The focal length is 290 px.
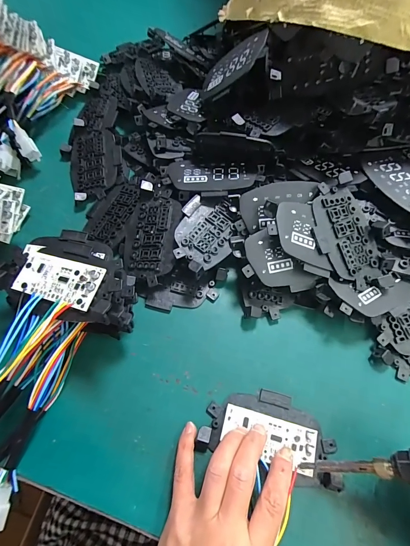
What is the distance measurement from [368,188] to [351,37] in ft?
0.468

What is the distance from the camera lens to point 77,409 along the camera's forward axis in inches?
10.63

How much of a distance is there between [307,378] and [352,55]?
1.030 feet

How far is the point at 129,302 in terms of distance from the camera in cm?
28.2

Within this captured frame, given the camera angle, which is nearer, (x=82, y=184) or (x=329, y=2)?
(x=329, y=2)

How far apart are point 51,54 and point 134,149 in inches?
7.76

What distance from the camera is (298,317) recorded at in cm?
31.0

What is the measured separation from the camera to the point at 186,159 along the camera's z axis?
1.196ft

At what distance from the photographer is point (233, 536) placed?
0.197m

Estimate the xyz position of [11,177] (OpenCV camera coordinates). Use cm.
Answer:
(-24.9, -12.3, 37.4)

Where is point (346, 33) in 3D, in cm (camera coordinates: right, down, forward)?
(13.1, -22.0, 26.8)

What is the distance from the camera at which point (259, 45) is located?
30.3cm

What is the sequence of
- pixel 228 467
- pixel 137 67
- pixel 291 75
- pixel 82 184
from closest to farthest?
pixel 228 467
pixel 291 75
pixel 82 184
pixel 137 67

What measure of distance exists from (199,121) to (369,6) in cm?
19.1

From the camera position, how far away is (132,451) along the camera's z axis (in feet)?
0.840

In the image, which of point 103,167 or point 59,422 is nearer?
point 59,422

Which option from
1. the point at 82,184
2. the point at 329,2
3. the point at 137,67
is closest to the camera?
the point at 329,2

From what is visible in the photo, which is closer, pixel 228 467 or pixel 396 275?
pixel 228 467

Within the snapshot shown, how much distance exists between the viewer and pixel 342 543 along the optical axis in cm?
23.2

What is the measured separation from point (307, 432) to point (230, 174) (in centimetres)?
27.3

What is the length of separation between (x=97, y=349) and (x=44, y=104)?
345 millimetres

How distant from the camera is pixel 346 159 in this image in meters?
0.343

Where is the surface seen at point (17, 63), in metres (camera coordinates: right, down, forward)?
(-0.255, -0.285, 0.395)
